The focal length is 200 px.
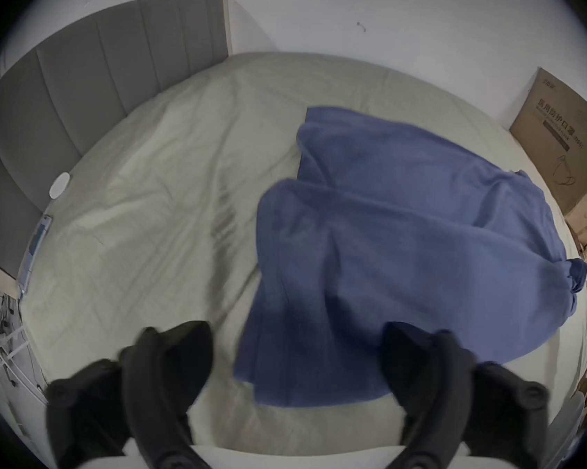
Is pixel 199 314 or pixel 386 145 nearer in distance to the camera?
pixel 199 314

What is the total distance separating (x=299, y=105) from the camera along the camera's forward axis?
276mm

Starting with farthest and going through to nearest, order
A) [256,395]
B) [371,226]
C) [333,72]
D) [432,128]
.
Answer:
1. [333,72]
2. [432,128]
3. [371,226]
4. [256,395]

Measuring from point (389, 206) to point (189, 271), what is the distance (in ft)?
0.599

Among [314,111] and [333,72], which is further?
[333,72]

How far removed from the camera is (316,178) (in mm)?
177

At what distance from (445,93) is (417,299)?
2.964 feet

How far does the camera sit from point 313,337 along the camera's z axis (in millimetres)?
112

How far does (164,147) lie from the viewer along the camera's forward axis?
0.733 ft

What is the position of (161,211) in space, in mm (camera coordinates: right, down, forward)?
(-131, -23, 168)

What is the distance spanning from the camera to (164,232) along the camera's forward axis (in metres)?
0.156

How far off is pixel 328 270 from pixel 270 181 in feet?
0.336

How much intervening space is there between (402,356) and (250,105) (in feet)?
1.184

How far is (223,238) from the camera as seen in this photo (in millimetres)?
153

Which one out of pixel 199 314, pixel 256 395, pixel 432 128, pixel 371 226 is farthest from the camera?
pixel 432 128

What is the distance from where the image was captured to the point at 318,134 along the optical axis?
21.7cm

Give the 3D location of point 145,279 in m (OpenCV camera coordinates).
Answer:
(-0.124, 0.038, 0.133)

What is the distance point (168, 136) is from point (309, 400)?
1.155 ft

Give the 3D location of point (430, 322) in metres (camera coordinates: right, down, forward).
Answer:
(0.105, 0.068, 0.117)

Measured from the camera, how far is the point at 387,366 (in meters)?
0.080

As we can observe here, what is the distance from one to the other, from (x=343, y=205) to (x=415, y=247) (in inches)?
2.90

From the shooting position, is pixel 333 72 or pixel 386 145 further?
pixel 333 72

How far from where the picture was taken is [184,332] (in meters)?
0.073
